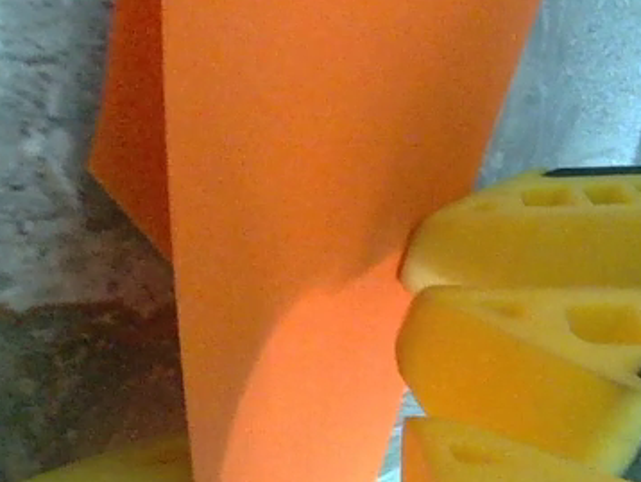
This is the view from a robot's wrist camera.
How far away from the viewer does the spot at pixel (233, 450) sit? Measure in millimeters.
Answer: 97 millimeters.
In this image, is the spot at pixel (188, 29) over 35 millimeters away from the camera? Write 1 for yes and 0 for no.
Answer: 1
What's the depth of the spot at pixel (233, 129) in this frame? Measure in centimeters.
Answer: 7.6 centimeters.
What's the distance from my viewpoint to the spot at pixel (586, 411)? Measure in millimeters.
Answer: 91 millimeters.
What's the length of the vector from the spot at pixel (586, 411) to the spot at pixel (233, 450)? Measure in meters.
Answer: 0.046 meters.
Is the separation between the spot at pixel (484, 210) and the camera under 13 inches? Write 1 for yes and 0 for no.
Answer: 1
